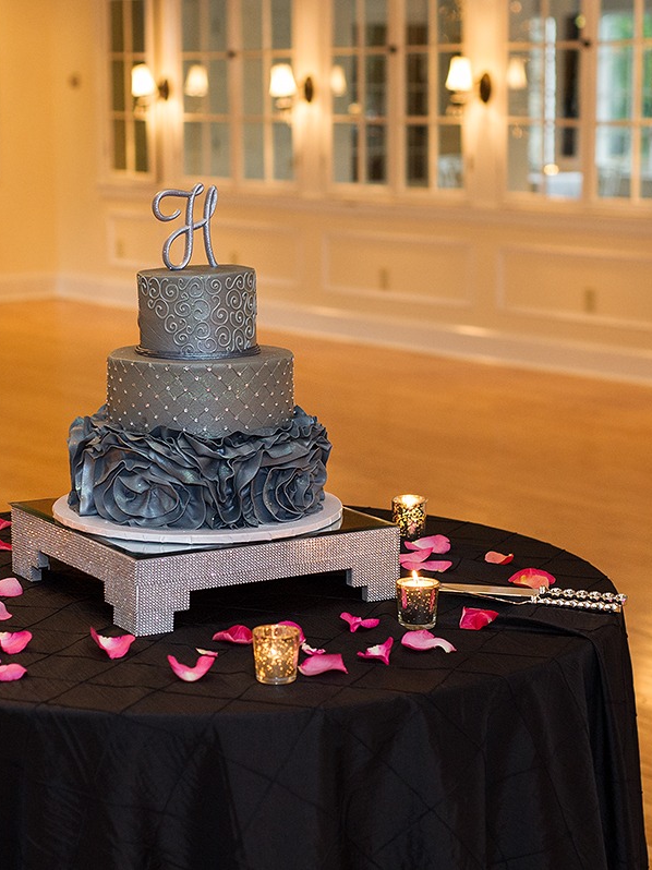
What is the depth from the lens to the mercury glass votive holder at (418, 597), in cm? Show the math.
Edges: (416, 572), (416, 630)
Real span across the view ≈ 7.1 cm
Span in the image = 630 - 572 = 58 px
Focal length ≈ 1630 px
Depth = focal length × real span / span in the image = 1630 × 7.1 / 58 = 199.5 cm
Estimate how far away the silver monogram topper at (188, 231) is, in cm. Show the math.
Edges: (180, 189), (180, 270)
Real span across the view ≈ 10.7 cm
Span in the image = 270 - 189 = 81 px
Depth = focal length × real span / span in the image = 1630 × 10.7 / 81 = 215.3 cm
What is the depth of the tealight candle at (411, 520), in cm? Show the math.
Edges: (409, 494), (409, 540)
Real span across the view ≈ 7.0 cm
Span in the image = 540 - 494 = 46 px
Depth = focal length × real span / span in the image = 1630 × 7.0 / 46 = 248.0 cm
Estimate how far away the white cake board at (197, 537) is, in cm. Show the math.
Edges: (58, 522), (341, 520)
Real span across the view ≈ 35.4 cm
Span in the image = √((341 - 58)² + (522 - 520)²) = 283 px
Depth = focal length × real span / span in the image = 1630 × 35.4 / 283 = 203.9 cm
